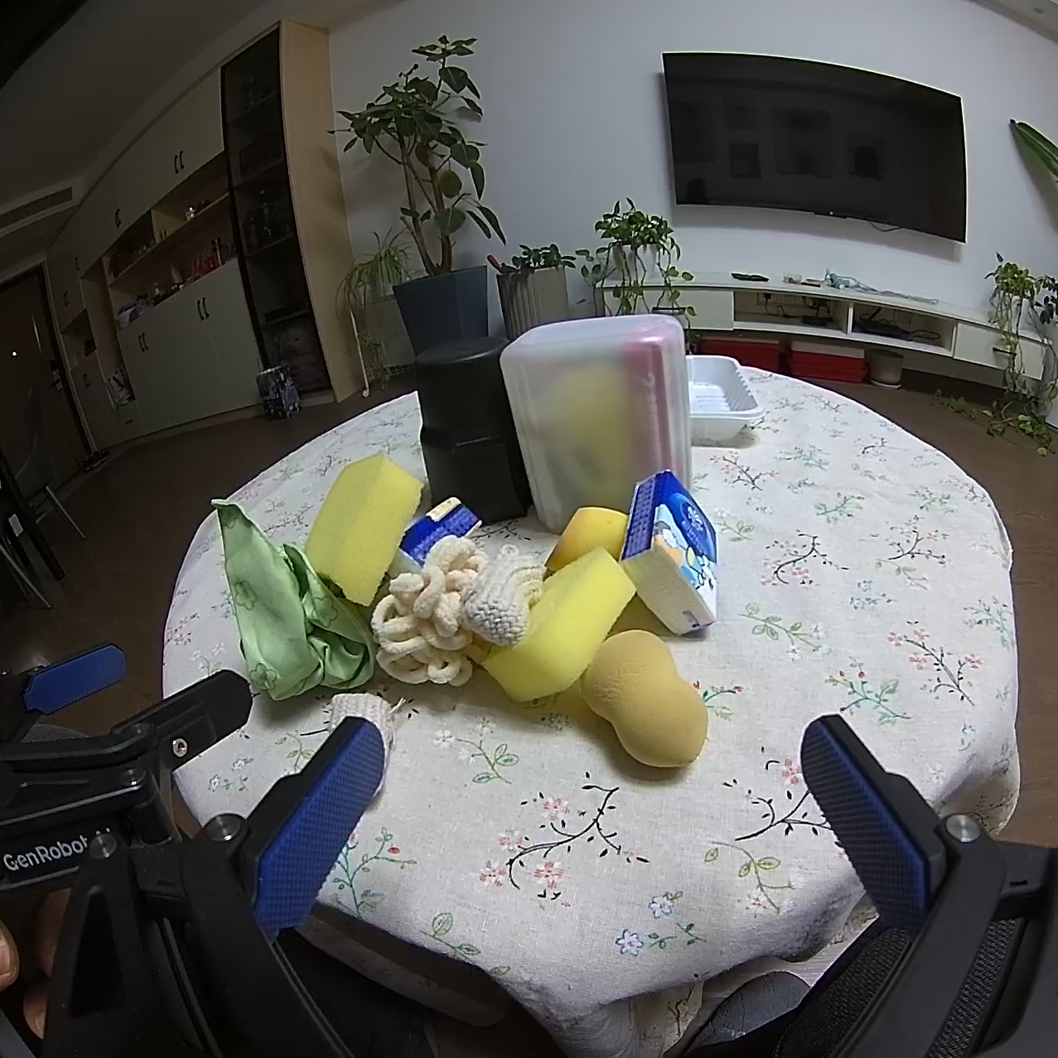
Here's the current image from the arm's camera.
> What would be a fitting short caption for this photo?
Sponges and household items on a table
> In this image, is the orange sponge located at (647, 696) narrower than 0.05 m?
Yes.
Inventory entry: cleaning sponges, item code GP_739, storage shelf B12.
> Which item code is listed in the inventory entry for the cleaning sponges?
The item code listed is GP_739.
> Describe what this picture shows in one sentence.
A round table with a floral tablecloth holds sponges, a green cloth, tissue packs and containers in a living room, with black and blue gripper jaws in the foreground.
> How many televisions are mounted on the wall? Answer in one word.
One
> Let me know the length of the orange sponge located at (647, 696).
0.056 m.
